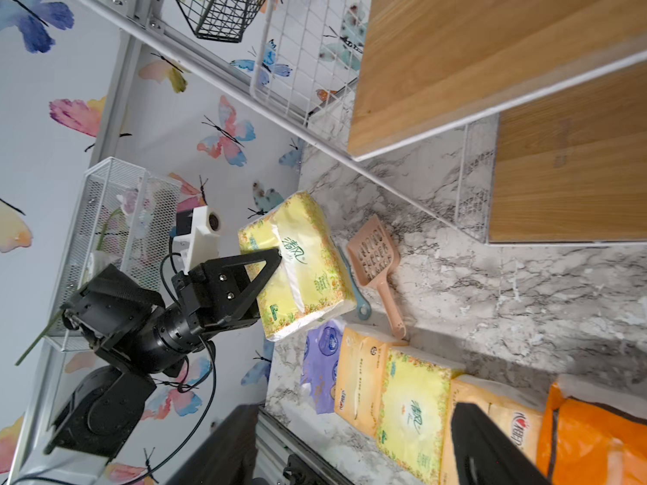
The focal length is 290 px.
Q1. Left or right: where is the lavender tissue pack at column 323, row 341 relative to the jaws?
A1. To center on the lavender tissue pack at column 323, row 341, the arm must translate left.

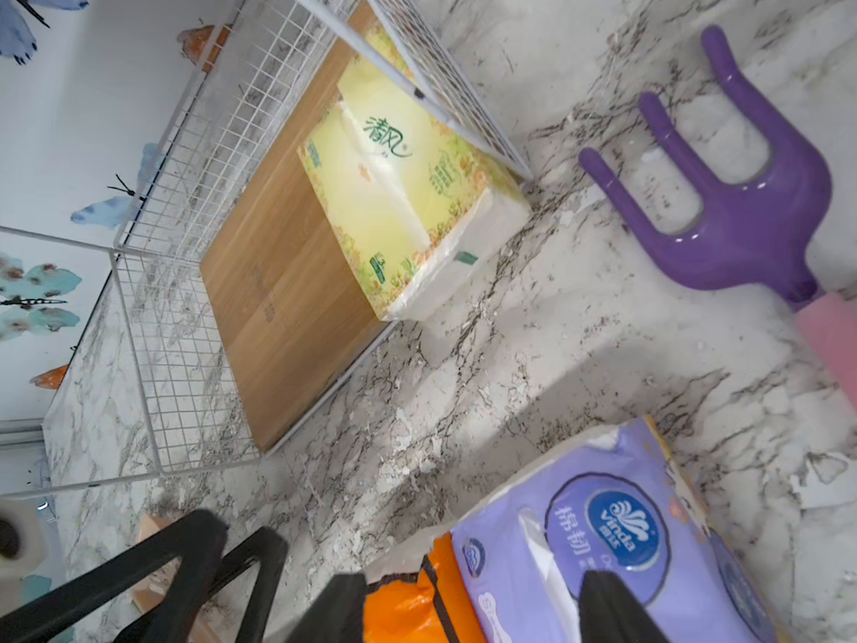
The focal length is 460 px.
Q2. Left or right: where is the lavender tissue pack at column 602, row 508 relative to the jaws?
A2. To center on the lavender tissue pack at column 602, row 508, the arm must translate right.

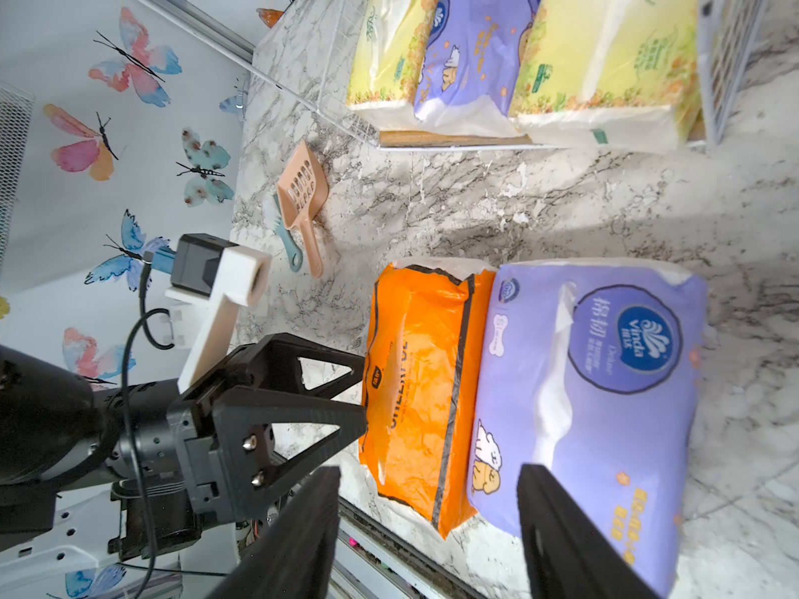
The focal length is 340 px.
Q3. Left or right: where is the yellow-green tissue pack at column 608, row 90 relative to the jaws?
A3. To center on the yellow-green tissue pack at column 608, row 90, the arm must translate right.

